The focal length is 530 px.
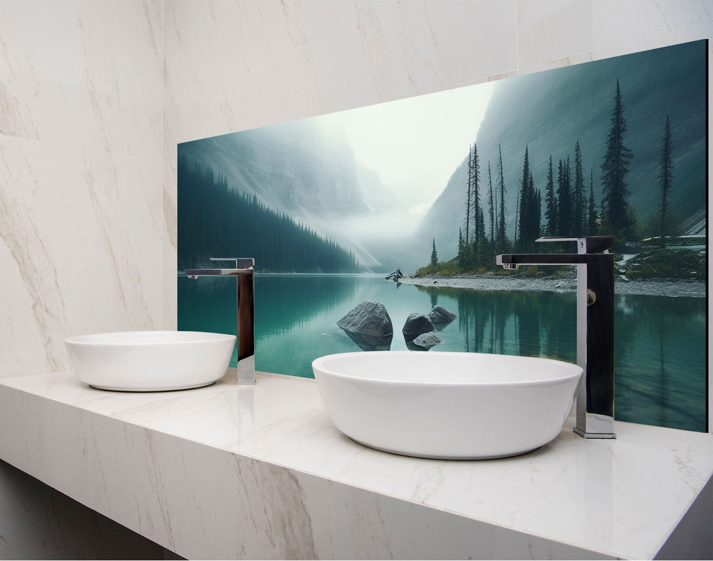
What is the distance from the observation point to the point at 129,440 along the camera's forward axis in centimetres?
113

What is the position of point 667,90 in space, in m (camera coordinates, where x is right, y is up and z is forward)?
(0.63, 0.38, 1.08)

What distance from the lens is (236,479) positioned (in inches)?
36.5

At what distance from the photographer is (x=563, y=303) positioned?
3.98 feet

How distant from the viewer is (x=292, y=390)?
4.86ft

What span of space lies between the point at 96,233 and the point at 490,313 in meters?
1.39

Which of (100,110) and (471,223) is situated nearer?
(471,223)

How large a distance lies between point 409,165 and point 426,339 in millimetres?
475

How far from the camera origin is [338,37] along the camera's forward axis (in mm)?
1557

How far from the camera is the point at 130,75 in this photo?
78.3 inches

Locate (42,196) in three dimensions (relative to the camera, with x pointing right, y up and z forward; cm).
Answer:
(-102, 27, 173)

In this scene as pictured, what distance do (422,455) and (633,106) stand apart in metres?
0.84

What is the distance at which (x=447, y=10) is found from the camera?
1.35 metres

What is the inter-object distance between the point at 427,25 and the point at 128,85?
3.92ft

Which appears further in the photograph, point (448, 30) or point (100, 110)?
point (100, 110)

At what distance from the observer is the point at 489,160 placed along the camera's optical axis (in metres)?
1.32

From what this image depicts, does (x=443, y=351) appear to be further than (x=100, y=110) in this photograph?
No

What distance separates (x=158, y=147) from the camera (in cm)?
207

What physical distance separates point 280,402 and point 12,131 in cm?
122

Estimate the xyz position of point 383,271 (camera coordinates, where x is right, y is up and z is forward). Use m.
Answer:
(0.08, 0.02, 1.52)

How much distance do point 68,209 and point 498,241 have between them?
142 centimetres

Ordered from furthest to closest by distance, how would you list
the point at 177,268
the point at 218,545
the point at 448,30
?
the point at 177,268, the point at 448,30, the point at 218,545

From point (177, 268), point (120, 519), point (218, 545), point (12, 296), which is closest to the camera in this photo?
point (218, 545)
